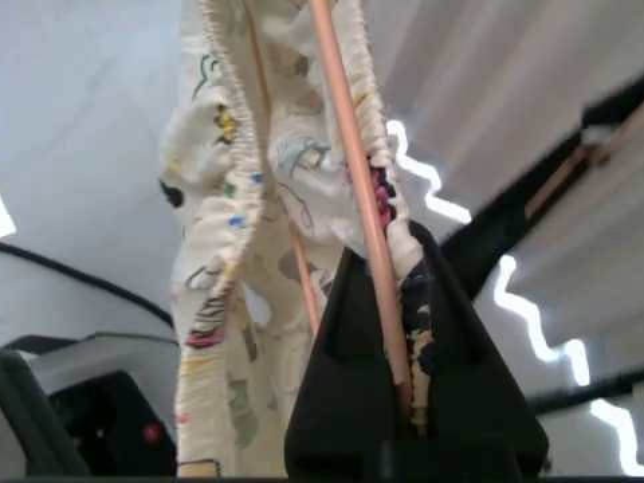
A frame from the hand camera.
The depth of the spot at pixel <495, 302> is 1395mm.
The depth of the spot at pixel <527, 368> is 1278mm.
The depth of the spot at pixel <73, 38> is 1496mm.
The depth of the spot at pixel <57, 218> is 1221mm.
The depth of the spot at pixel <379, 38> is 1477mm.
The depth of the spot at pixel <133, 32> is 1577mm.
